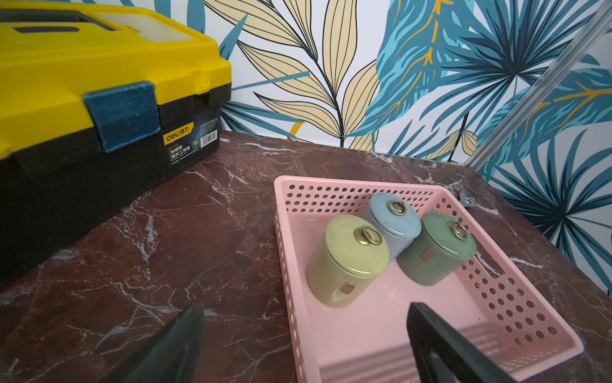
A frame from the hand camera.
Which is closer to the camera if you compare the blue canister at (387, 213) and the pink basket at (351, 343)? -> pink basket
What depth would a depth sensor at the camera report for the olive-green tea canister at (349, 259), in meters? -> 0.230
Along whichever side is longest, how long is the olive-green tea canister at (349, 259), in meters? -> 0.112
